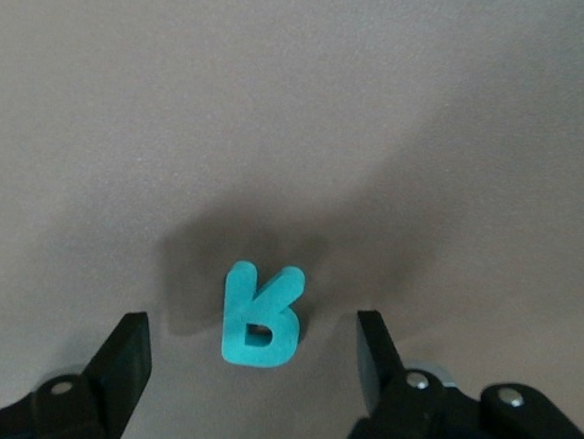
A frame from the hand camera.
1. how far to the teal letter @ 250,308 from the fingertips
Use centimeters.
about 1.2 centimeters
